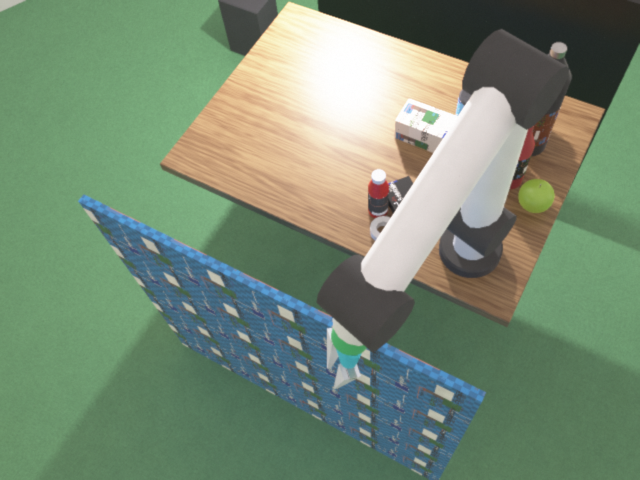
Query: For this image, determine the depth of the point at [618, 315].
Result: 2.17 m
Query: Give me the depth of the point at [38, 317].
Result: 2.32 m
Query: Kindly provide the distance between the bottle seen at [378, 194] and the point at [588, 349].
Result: 1.12 m
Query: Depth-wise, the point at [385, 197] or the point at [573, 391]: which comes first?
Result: The point at [385, 197]
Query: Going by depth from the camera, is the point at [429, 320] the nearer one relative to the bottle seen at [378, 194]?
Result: No
